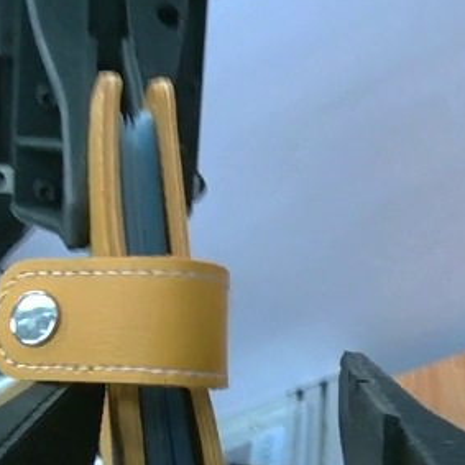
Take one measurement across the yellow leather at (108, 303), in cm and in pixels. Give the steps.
Real span ≈ 2.1 cm
Edge pixels: (107, 381), (110, 256)
Span in the image = √((110 - 107)² + (381 - 256)²) = 125 px
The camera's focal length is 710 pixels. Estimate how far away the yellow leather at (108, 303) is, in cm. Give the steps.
Depth = focal length · real span / span in the image = 710 · 2.1 / 125 = 11.9 cm
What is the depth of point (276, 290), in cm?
74.0
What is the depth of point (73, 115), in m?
0.19
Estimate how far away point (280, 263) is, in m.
0.72
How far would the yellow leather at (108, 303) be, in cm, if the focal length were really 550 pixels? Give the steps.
Depth = focal length · real span / span in the image = 550 · 2.1 / 125 = 9.2 cm
